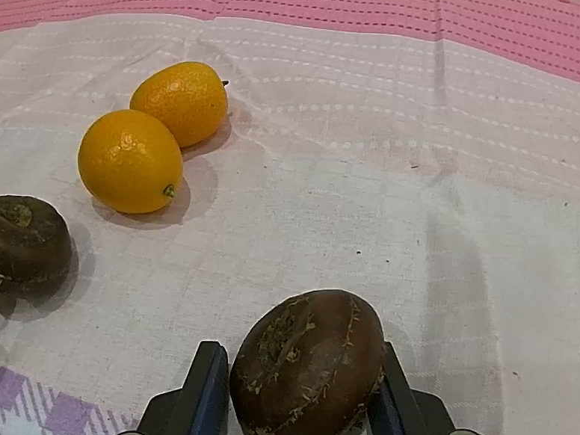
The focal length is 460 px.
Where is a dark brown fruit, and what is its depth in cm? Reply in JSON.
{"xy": [306, 365], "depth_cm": 9.5}
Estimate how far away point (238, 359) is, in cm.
10.8
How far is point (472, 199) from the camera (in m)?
0.165
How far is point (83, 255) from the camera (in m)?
0.151
